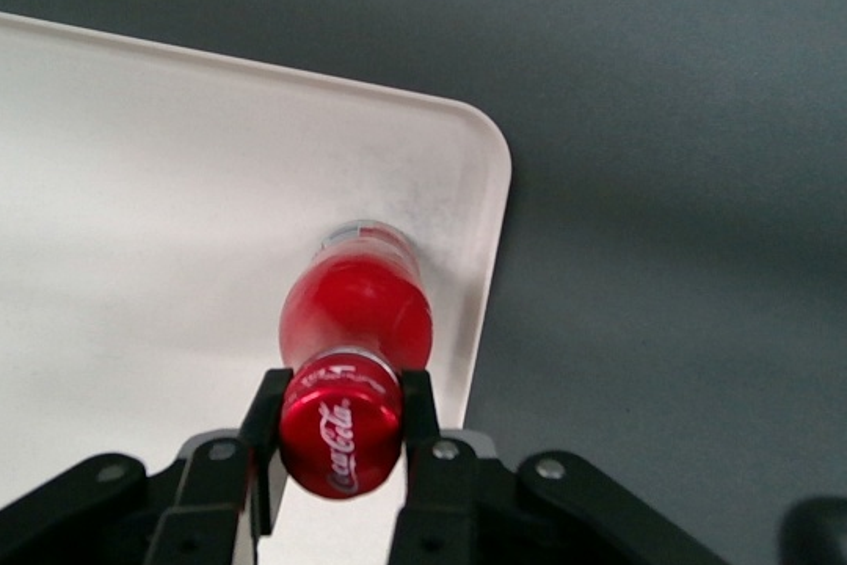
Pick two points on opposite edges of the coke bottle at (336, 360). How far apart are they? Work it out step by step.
Actual size ≈ 4.1 cm
Endpoints: (283, 360), (425, 360)
Apparent size = 425 - 283 = 142 px
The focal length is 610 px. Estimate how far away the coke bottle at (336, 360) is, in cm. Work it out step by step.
Depth = focal length * actual size / apparent size = 610 * 4.1 / 142 = 17.6 cm
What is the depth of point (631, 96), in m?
0.32
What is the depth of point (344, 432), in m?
0.12
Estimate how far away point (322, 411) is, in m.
0.12
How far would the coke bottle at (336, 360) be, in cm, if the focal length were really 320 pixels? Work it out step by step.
Depth = focal length * actual size / apparent size = 320 * 4.1 / 142 = 9.2 cm
